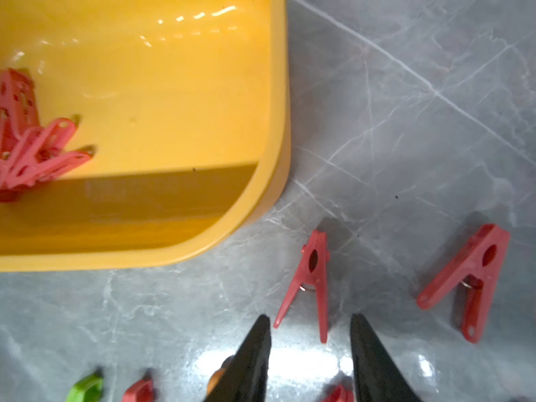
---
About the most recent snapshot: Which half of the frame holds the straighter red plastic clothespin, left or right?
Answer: left
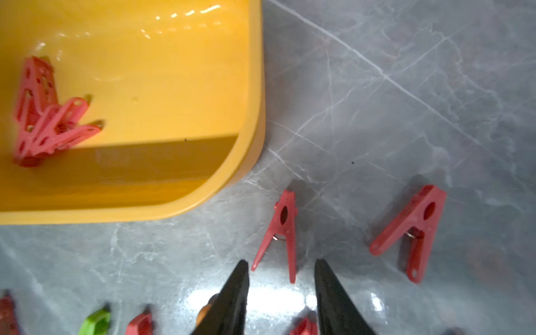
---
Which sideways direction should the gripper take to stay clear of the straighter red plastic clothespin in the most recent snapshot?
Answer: right
